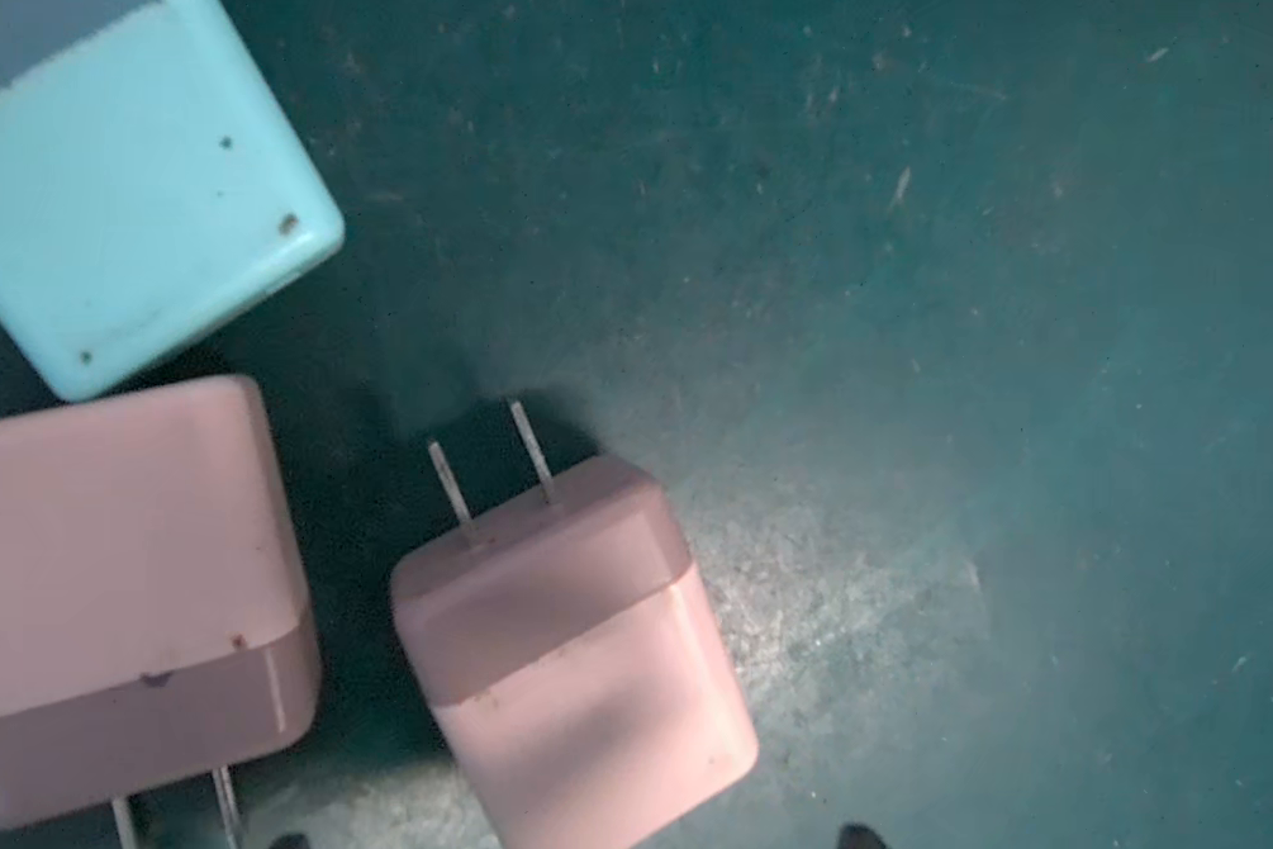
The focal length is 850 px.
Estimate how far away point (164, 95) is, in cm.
9.8
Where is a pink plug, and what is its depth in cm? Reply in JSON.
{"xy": [569, 665], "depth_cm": 11.3}
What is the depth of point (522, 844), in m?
0.114
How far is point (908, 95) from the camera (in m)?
0.148
